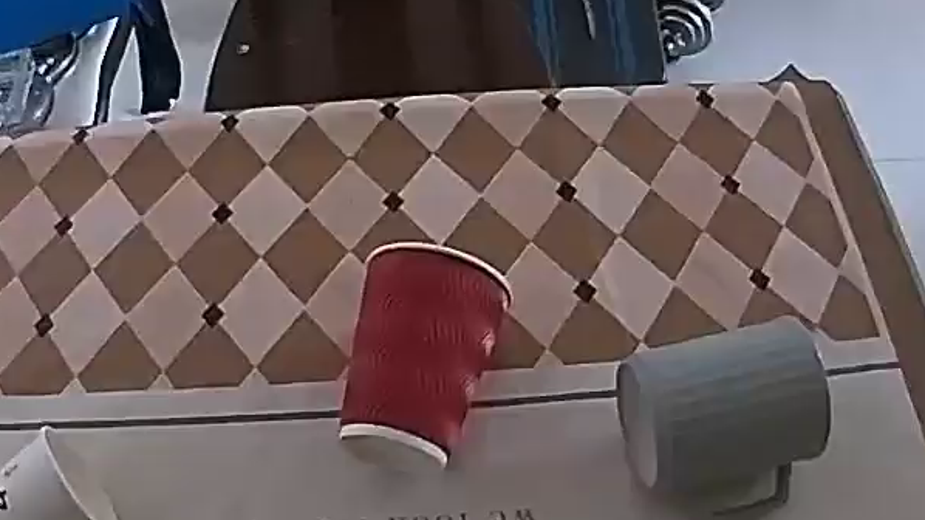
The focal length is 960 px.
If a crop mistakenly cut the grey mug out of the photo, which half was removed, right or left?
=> right
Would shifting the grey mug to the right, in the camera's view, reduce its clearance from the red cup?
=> no
